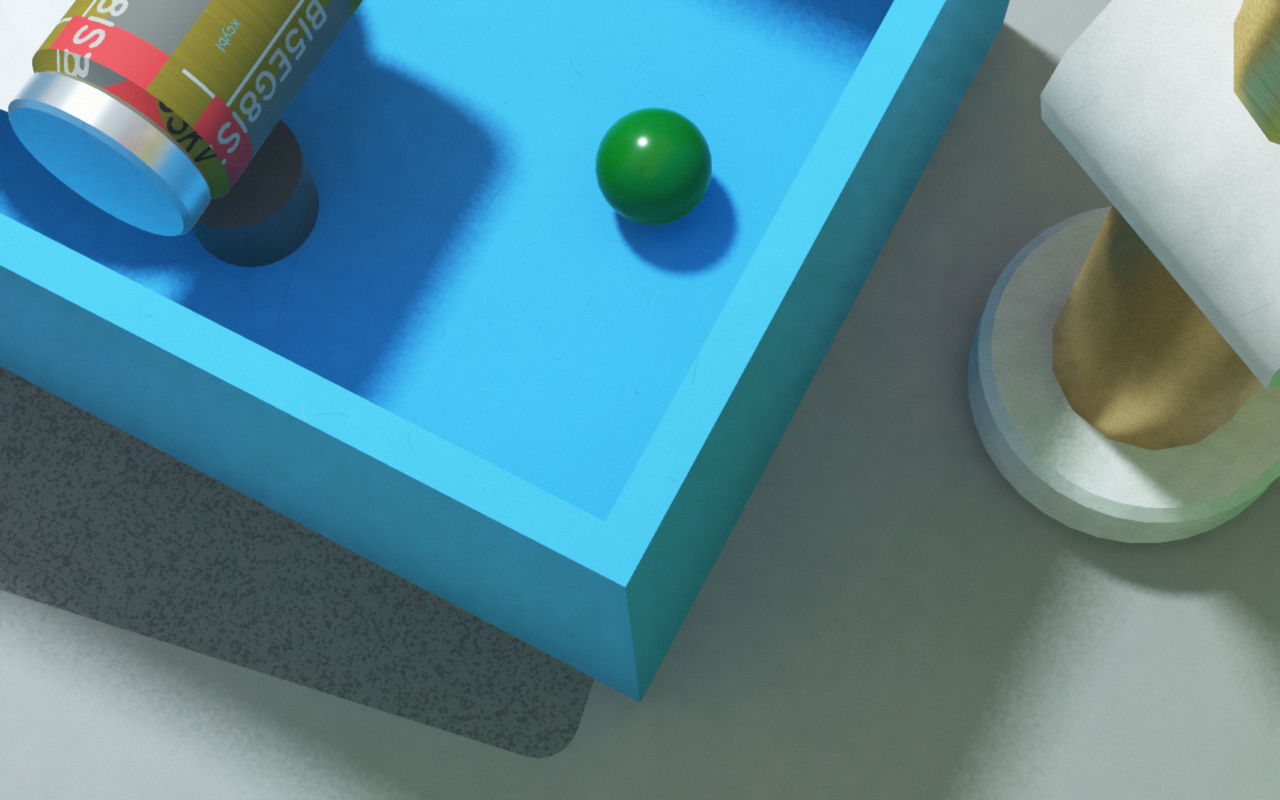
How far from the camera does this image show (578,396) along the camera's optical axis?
0.72 meters

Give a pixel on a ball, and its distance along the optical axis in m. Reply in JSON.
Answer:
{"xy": [653, 166], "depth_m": 0.700}

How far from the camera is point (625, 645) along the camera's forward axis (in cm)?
59.7

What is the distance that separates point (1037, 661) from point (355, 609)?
23.9cm

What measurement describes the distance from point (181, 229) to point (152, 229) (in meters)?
0.02

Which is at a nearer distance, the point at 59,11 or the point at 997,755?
the point at 997,755

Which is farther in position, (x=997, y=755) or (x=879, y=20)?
(x=879, y=20)

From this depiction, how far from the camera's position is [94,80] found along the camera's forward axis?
0.61m

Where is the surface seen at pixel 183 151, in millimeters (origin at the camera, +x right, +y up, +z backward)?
(-144, 78, -621)

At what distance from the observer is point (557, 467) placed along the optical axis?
707 millimetres

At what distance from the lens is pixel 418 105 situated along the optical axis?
755 mm

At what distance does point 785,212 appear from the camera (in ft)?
1.82

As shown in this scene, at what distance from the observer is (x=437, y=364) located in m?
0.72

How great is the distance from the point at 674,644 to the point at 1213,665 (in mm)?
186

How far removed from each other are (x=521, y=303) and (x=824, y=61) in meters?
0.15

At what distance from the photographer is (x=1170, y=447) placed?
670 millimetres

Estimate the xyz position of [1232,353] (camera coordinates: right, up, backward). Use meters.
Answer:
(0.175, 0.014, -0.582)

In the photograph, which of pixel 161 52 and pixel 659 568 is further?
pixel 161 52
